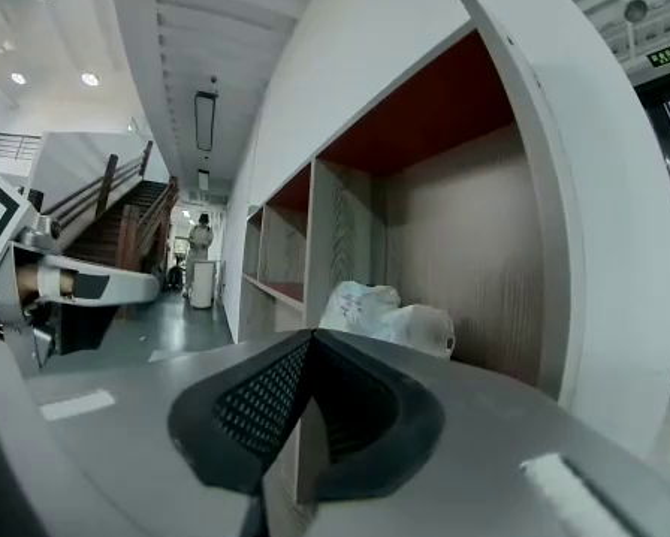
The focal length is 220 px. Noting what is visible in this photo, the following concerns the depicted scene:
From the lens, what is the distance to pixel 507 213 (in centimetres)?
19.4

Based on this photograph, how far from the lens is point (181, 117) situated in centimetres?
207.2

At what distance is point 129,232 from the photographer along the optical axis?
187.5 centimetres

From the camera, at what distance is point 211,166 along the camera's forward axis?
3488 mm

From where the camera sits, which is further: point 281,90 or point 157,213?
point 157,213

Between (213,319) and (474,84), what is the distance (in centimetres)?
318.6

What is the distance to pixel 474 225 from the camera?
0.747 feet

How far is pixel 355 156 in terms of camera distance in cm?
28.0

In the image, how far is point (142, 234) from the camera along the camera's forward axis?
2.457 m

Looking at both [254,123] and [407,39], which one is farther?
[254,123]

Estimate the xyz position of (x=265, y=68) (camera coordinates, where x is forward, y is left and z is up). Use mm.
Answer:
(1485, 623, 1796)

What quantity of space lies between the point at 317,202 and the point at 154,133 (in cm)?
337.4

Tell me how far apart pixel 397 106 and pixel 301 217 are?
0.449m

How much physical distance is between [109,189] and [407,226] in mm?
5359

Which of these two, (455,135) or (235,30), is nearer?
(455,135)

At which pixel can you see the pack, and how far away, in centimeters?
(388, 323), 21.5 centimeters

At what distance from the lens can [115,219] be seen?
3.099 m

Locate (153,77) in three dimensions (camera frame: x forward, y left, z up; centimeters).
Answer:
(127.6, 176.6, 176.0)
